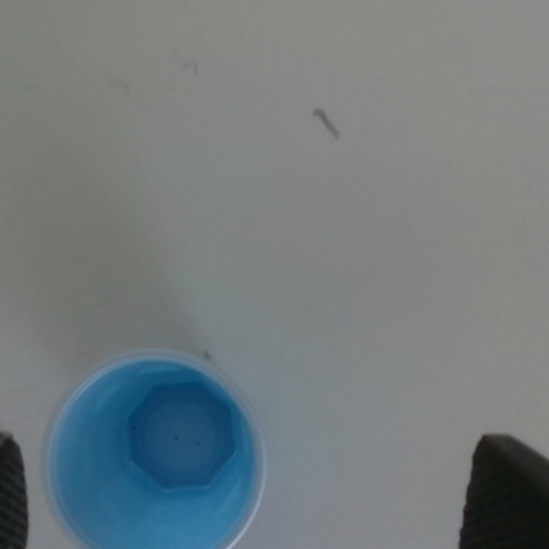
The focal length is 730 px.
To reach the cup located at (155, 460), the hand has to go left.
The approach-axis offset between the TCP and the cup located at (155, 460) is 17.1 cm.
